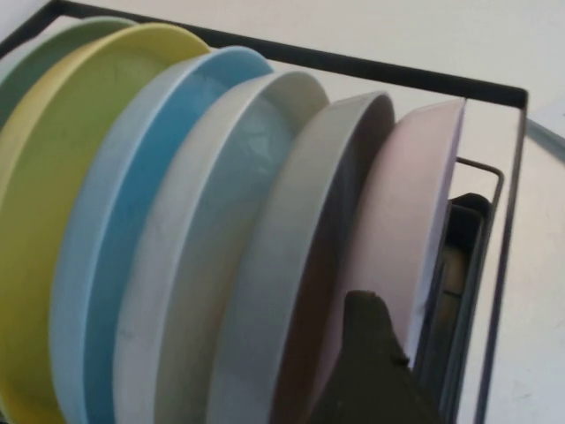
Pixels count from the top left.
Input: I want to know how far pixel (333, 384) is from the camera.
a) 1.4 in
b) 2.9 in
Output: b)
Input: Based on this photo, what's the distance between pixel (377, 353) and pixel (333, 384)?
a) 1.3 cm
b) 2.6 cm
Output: a)
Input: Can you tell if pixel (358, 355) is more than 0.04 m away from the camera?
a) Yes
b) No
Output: a)
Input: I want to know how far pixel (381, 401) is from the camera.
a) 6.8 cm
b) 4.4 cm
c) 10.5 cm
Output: a)
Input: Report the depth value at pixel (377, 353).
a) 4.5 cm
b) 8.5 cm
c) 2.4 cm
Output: b)
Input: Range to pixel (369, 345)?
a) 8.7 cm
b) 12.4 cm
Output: a)
